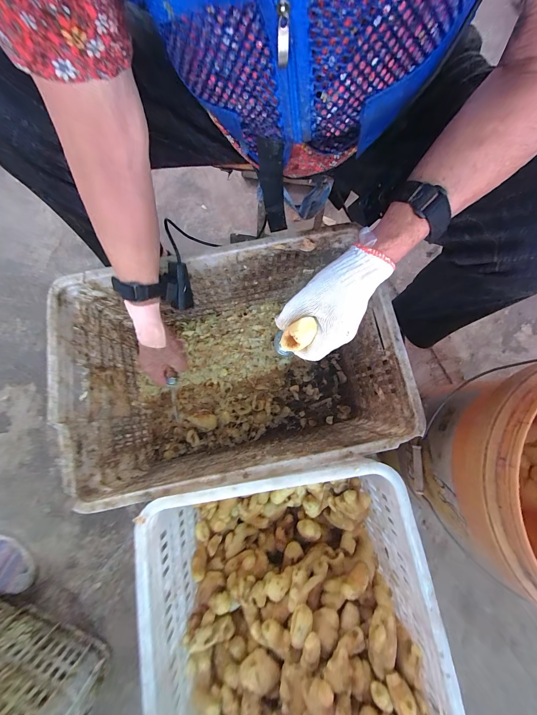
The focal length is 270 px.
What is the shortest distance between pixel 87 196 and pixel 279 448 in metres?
0.43

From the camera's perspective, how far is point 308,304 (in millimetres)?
290

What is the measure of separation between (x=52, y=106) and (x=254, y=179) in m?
0.62

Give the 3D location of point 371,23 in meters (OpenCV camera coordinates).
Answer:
(0.069, -0.224, 0.181)

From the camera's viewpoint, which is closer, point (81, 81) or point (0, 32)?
point (0, 32)

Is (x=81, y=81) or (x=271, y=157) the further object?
(x=271, y=157)

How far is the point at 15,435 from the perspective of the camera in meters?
0.66

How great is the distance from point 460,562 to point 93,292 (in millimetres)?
938

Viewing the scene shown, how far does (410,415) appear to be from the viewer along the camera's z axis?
0.40 m

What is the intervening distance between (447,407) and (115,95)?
558 mm

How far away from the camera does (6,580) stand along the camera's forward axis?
22.64 inches

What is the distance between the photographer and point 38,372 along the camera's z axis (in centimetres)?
69.2

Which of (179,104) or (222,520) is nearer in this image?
(179,104)

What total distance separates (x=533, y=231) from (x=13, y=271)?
3.546 ft

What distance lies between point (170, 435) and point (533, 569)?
24.23 inches

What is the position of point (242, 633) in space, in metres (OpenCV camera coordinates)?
(-0.042, 0.453, 0.445)

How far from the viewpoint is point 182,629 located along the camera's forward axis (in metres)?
0.41

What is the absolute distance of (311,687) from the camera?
356 millimetres

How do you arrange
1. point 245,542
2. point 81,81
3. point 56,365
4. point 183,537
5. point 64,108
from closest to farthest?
point 81,81, point 64,108, point 56,365, point 183,537, point 245,542

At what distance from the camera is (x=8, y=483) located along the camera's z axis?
2.084 ft

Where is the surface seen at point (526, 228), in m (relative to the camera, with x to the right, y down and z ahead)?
(0.242, -0.121, 0.254)

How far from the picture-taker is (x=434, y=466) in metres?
0.42

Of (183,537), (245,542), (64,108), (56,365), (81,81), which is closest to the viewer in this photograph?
(81,81)
